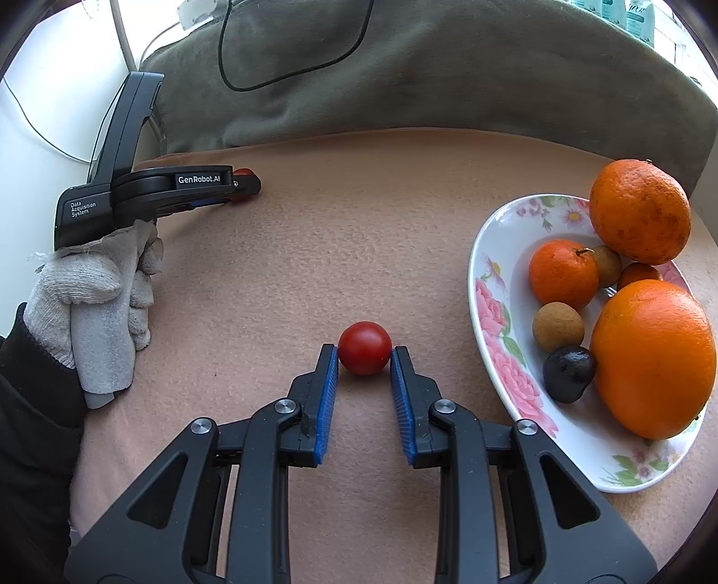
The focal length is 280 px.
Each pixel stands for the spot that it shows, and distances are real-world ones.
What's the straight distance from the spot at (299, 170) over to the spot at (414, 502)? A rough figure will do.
around 27 cm
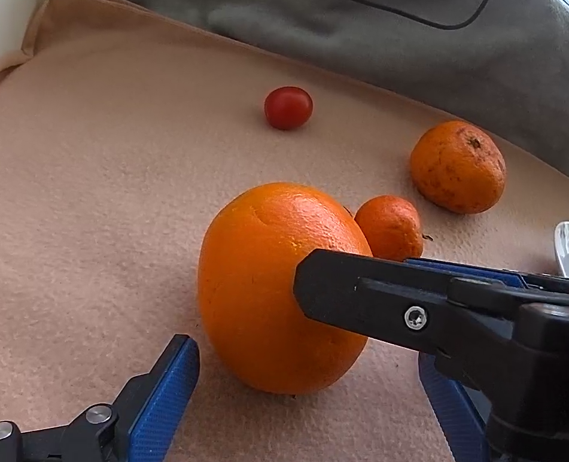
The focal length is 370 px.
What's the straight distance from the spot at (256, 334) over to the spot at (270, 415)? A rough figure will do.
around 4 cm
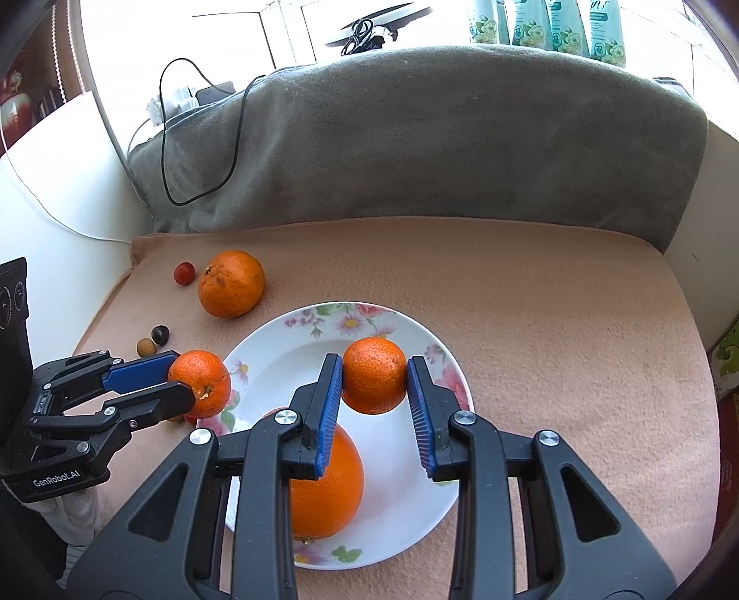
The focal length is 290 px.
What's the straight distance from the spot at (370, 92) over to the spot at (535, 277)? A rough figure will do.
around 21 cm
